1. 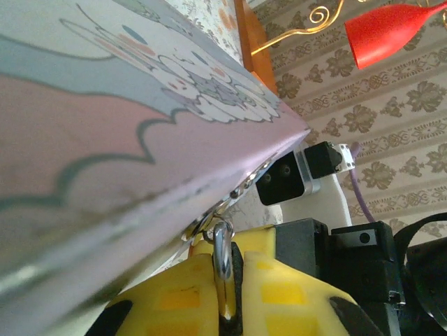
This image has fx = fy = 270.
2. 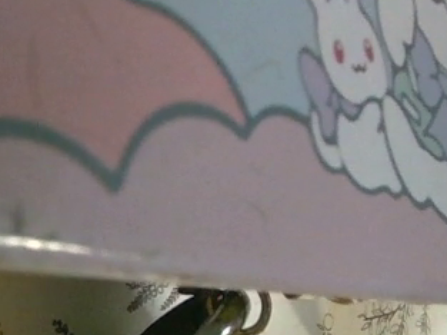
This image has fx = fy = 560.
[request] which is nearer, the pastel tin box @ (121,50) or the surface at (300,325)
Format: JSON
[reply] {"value": "pastel tin box @ (121,50)"}
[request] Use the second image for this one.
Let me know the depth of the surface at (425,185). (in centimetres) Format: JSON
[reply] {"value_cm": 6.7}
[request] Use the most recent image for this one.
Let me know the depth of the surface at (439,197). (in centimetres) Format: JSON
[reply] {"value_cm": 7.0}
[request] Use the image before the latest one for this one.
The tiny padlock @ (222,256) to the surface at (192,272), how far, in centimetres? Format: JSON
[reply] {"value_cm": 1.2}
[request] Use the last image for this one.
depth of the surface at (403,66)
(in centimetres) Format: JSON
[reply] {"value_cm": 6.6}
